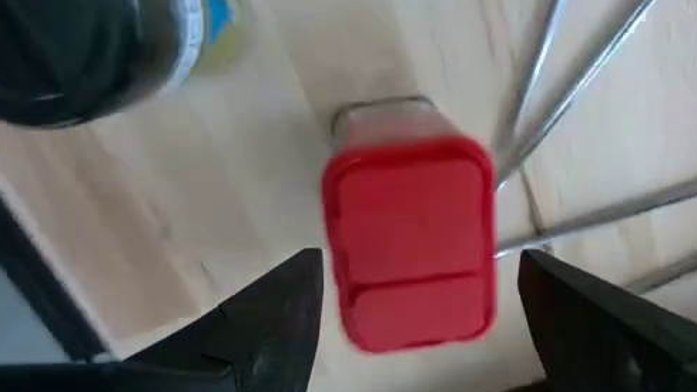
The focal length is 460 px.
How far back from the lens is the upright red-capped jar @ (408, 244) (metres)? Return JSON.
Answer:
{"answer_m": 0.127}
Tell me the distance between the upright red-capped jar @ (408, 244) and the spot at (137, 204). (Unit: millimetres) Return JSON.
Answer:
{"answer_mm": 142}
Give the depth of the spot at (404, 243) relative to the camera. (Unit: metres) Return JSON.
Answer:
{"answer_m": 0.127}
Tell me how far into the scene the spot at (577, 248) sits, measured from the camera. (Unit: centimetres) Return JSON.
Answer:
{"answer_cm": 22.3}
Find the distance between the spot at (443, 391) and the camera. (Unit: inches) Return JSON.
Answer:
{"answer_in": 10.1}
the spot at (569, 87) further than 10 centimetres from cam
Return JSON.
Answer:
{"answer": true}
